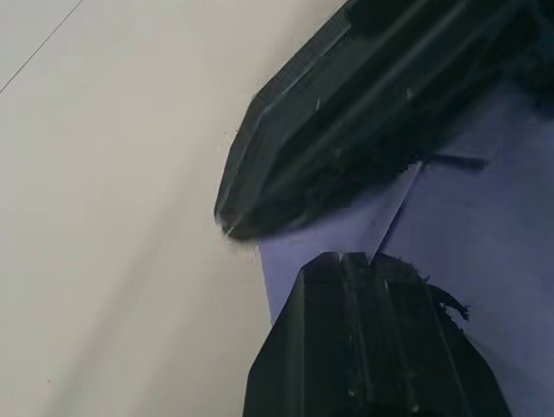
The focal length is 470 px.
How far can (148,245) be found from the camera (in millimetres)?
130

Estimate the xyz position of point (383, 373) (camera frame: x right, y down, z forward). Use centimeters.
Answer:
(1.4, 2.1, 5.8)

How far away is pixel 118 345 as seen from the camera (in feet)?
0.394

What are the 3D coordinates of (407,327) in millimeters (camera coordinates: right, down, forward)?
(18, 17, 64)

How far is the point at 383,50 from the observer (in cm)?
7.3

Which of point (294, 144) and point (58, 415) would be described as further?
point (58, 415)

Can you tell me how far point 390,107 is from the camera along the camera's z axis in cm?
7.5

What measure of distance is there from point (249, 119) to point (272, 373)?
0.047 metres

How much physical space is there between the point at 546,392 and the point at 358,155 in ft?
0.167

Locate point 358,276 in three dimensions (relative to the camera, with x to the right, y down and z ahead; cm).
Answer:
(1.3, 1.1, 7.4)

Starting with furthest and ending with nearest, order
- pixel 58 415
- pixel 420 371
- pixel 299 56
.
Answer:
pixel 58 415 > pixel 299 56 > pixel 420 371

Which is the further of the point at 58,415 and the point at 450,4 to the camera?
the point at 58,415

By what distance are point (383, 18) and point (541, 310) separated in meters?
0.058

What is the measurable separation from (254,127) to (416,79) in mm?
29

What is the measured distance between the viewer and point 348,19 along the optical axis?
0.078 metres

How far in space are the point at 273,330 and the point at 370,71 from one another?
43 mm

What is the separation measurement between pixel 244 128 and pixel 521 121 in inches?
2.35

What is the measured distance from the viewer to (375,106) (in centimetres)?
7.5

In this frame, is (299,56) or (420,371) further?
(299,56)

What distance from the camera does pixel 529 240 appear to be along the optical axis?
8.7 cm

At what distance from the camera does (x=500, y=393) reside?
0.057m

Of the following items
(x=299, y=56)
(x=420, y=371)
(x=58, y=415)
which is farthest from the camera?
(x=58, y=415)

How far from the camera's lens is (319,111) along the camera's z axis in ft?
0.250
